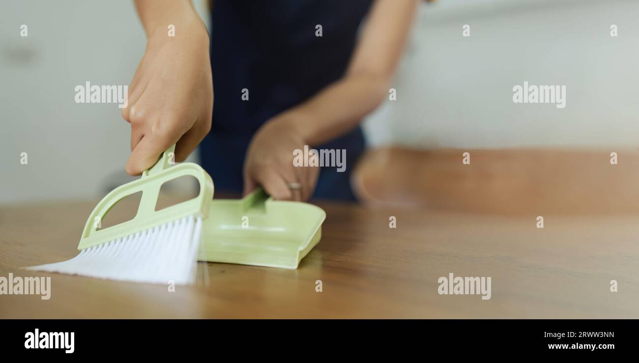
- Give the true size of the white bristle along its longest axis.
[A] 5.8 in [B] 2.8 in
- [A]
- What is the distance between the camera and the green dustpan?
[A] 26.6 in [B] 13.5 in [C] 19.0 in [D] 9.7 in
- [A]
